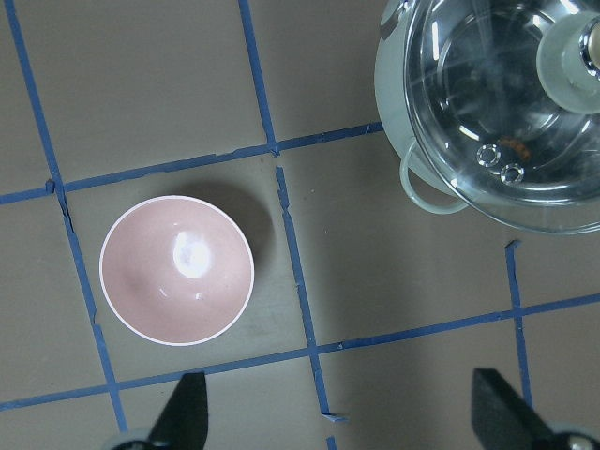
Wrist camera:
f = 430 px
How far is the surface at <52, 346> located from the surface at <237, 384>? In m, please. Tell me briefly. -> 0.217 m
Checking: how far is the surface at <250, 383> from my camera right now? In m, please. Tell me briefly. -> Close to 0.508 m.
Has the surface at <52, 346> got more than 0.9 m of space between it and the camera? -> no
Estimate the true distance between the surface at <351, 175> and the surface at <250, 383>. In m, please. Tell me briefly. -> approx 0.268 m
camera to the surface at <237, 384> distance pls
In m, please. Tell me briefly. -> Approximately 0.508 m.
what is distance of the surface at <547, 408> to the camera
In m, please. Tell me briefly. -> That's 0.515 m.
